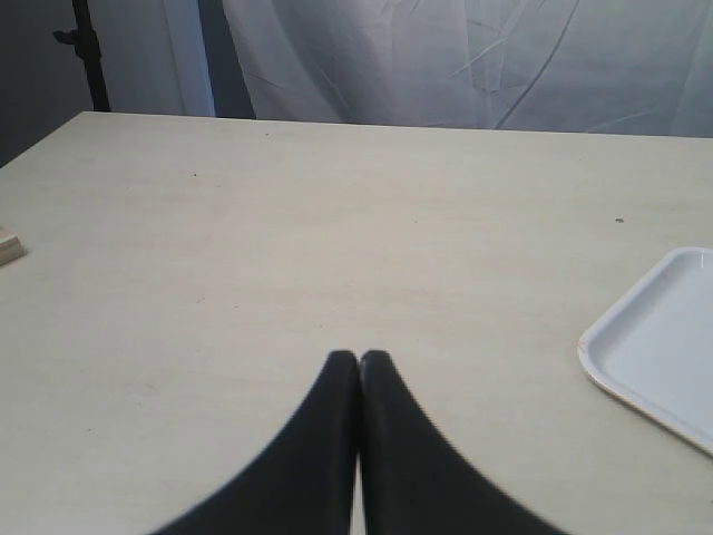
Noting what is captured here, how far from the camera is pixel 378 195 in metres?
0.534

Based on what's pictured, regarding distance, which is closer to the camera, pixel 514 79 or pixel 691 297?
pixel 691 297

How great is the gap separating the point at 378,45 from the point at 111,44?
40.3 cm

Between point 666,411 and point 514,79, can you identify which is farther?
point 514,79

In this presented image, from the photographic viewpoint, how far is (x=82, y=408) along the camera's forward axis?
0.326 metres

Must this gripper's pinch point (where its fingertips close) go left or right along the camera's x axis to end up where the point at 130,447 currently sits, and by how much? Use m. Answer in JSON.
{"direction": "left", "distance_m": 0.124}

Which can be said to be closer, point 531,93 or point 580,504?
point 580,504

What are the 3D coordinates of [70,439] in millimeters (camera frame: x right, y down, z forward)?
(-158, 109, 308)

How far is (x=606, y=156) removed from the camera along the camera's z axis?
59.9 cm

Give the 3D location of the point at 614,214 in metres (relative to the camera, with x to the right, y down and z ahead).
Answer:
(0.235, -0.025, 0.500)

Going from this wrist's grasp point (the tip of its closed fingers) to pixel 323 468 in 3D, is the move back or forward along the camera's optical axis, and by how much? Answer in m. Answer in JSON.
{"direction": "back", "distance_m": 0.047}

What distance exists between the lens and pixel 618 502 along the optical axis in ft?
0.910

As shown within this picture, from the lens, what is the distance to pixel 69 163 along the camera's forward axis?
1.942ft

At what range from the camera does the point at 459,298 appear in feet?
1.333

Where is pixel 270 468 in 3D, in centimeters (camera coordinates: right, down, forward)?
(-1.1, 3.0, 7.2)

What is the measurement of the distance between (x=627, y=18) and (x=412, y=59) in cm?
26.9

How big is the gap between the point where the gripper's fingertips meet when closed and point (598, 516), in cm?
21.7

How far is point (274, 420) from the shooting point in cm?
31.8

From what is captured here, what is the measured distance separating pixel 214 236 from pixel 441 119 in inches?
17.43

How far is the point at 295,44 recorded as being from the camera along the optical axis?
81.4 cm

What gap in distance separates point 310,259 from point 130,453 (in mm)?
197

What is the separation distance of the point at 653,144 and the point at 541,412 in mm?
432

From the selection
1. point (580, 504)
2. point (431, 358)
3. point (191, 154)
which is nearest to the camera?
point (580, 504)

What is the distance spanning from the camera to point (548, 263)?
0.440 m

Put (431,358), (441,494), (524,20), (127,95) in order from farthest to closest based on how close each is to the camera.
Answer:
(127,95), (524,20), (431,358), (441,494)

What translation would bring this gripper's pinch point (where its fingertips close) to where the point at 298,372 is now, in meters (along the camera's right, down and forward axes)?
(-0.037, 0.051, 0.228)

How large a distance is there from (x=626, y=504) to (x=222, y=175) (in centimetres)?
44.8
